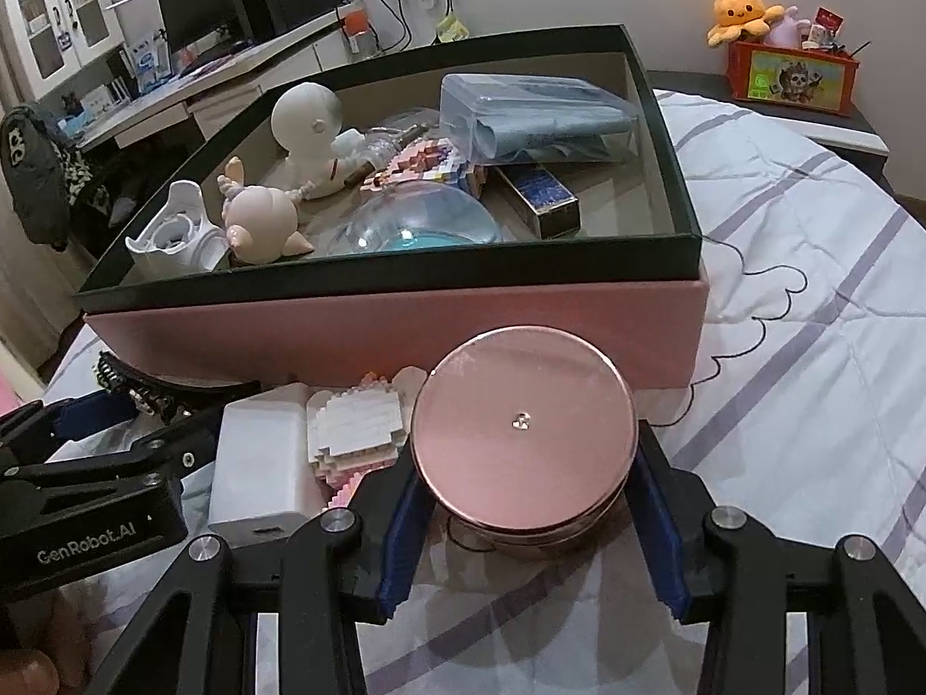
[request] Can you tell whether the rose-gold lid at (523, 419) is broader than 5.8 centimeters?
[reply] no
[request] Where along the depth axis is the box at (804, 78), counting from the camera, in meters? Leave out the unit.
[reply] 0.881
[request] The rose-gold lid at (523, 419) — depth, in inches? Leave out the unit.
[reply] 3.6
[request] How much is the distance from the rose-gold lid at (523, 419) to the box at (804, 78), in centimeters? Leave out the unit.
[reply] 119.9
